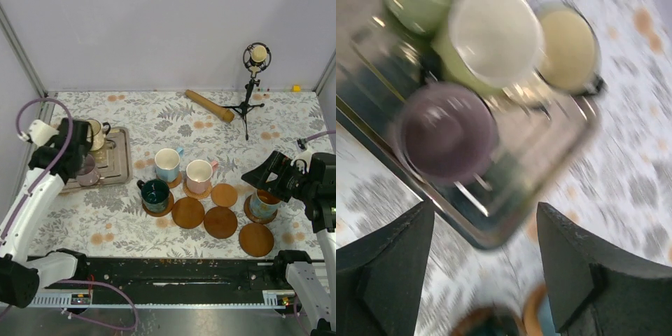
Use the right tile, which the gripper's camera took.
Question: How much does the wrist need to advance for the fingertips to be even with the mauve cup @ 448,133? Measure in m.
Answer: 0.117

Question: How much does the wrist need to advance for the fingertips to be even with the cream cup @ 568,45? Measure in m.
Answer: 0.214

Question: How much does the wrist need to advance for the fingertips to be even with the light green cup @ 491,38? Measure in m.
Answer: 0.160

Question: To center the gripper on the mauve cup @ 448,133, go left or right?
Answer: left

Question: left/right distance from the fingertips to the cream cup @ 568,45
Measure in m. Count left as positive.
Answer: -0.084

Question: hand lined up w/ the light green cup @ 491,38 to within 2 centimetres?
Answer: yes

